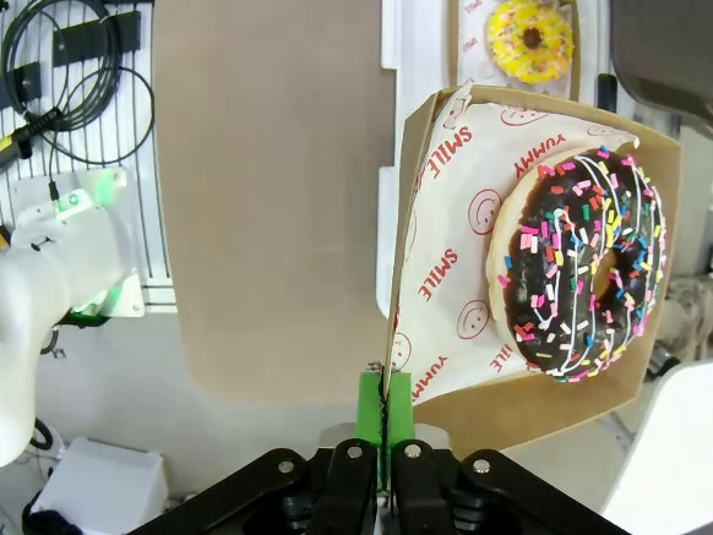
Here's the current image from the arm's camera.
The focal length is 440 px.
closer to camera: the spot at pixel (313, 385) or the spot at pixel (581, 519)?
the spot at pixel (581, 519)
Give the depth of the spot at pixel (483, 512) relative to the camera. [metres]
0.093 metres
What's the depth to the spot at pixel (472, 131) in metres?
0.177 metres
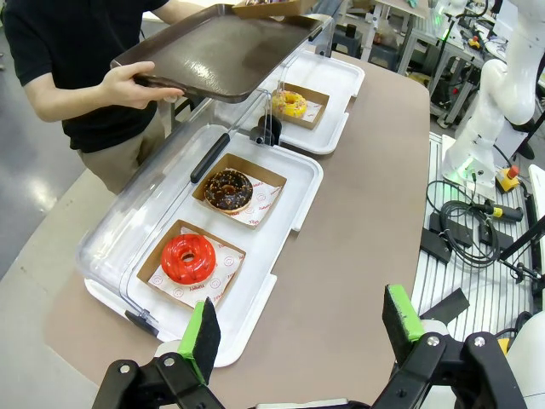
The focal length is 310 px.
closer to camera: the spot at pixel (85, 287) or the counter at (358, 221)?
the spot at pixel (85, 287)
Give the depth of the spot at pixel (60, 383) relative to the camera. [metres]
1.047 metres
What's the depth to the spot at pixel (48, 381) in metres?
1.035 metres
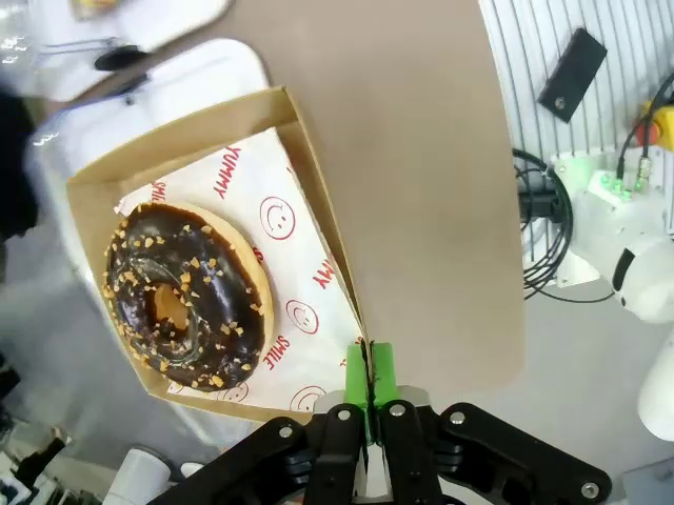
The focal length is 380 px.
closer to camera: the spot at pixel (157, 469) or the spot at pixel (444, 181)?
the spot at pixel (444, 181)
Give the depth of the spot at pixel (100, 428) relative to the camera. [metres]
2.509 metres
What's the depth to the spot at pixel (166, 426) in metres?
2.273 metres
